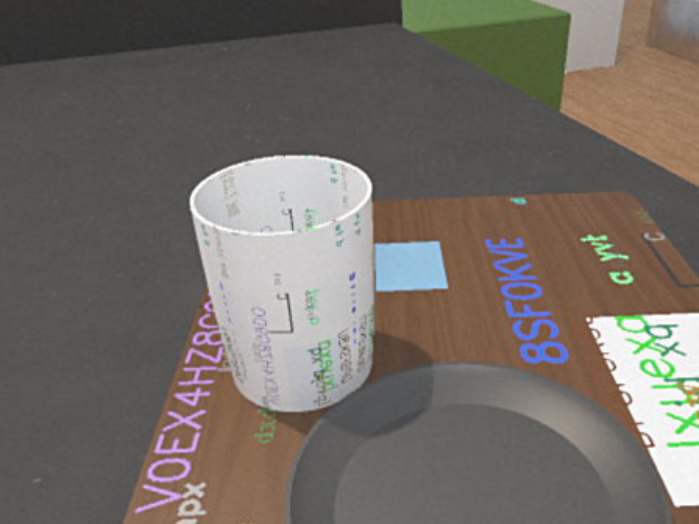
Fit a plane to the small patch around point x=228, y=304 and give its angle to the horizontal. About 88°
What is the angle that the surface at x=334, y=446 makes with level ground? About 30°
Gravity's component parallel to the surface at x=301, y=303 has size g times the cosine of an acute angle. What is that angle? About 1°
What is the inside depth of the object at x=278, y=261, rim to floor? About 92 millimetres
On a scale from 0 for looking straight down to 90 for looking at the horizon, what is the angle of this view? About 58°
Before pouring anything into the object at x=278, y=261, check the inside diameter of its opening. About 75 millimetres
